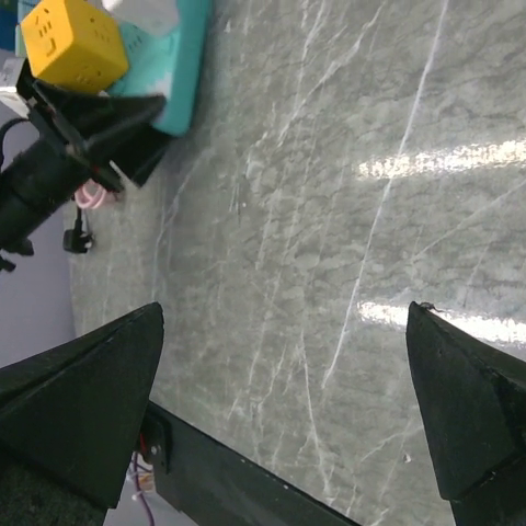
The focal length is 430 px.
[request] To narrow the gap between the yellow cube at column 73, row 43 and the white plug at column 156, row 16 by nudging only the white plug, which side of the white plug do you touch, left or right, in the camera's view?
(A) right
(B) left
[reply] A
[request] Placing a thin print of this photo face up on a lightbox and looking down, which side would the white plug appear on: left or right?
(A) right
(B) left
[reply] B
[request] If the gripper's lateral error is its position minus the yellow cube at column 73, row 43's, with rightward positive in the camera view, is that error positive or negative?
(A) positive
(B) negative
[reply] A
